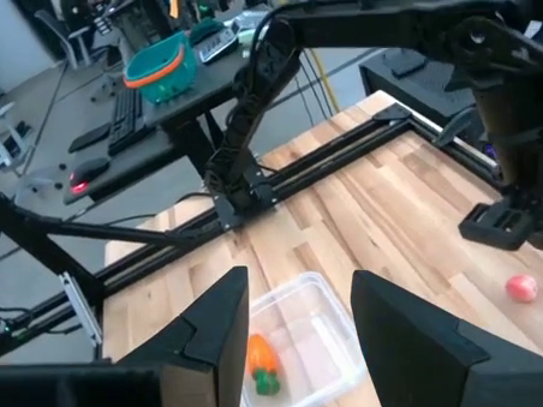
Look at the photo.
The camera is 51.4 cm above the table.
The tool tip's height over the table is 42.6 cm.
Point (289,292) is 5.4 cm above the table.
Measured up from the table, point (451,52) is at 34.0 cm.
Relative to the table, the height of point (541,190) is 20.4 cm.
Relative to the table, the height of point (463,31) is 35.6 cm.
